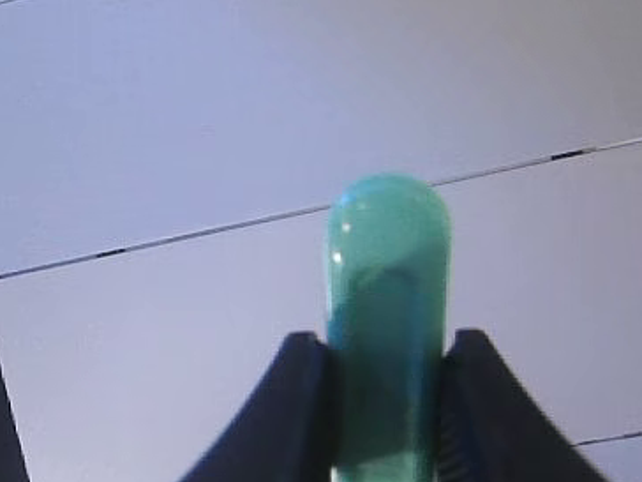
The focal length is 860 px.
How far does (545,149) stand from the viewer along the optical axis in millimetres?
1113

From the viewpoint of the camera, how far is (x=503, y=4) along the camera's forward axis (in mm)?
1110

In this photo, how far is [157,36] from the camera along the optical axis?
1228 mm

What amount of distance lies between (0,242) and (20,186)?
0.292ft

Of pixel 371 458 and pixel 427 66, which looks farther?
pixel 427 66

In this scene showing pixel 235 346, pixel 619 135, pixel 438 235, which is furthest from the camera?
pixel 235 346

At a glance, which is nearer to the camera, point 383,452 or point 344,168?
point 383,452

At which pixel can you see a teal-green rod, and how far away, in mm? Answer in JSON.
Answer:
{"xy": [385, 316], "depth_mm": 110}

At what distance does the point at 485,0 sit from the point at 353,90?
8.40 inches

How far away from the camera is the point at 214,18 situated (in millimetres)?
1205

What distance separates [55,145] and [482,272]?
638 millimetres

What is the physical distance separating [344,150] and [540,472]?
1.10 m

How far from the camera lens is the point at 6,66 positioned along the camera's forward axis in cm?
129.3

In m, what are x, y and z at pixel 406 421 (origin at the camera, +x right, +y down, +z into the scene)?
(0.012, 0.024, 0.118)

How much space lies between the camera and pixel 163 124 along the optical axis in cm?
123.6

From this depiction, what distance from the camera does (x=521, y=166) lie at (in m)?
1.12

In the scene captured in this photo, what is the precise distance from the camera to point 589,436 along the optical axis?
112.7cm

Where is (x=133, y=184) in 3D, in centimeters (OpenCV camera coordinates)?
(-26.6, -8.1, 125.4)
